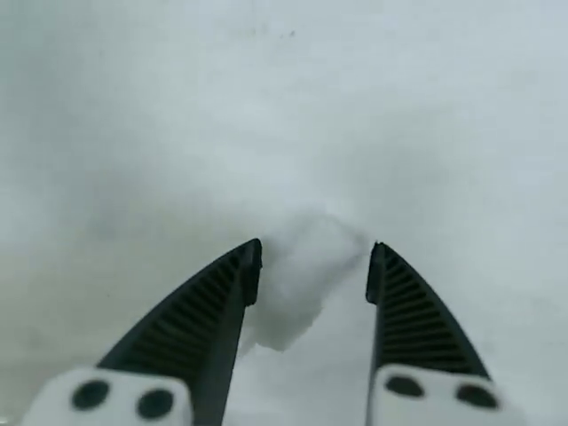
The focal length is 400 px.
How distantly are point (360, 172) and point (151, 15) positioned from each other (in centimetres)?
6.8

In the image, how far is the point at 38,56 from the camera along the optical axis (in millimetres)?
98

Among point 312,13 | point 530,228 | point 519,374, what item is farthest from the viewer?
point 519,374

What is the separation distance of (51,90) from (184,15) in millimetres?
40

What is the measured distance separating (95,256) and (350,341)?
99 millimetres

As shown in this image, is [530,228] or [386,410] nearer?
[386,410]

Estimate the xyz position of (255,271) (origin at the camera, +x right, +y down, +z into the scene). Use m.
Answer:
(-0.012, 0.018, 0.124)

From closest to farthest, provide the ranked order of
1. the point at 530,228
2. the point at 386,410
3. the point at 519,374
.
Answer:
the point at 386,410 < the point at 530,228 < the point at 519,374

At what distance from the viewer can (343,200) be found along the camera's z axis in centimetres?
12.3

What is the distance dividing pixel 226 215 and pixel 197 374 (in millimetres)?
52

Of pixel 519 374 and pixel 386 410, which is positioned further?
pixel 519 374

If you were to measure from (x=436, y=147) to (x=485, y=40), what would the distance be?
2.9cm

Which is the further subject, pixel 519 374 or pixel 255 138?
pixel 519 374

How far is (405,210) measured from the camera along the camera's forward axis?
0.126 m

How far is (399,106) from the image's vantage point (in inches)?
4.21

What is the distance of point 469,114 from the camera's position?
0.358 ft

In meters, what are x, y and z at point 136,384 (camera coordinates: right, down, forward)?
(-0.029, 0.032, 0.075)

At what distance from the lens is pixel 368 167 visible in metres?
0.117

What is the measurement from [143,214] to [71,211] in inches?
0.84

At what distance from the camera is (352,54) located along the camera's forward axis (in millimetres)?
99

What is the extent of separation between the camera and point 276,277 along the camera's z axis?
140 mm

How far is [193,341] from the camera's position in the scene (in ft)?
0.304

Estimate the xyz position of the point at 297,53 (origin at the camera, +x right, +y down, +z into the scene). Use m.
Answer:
(0.001, -0.039, 0.099)
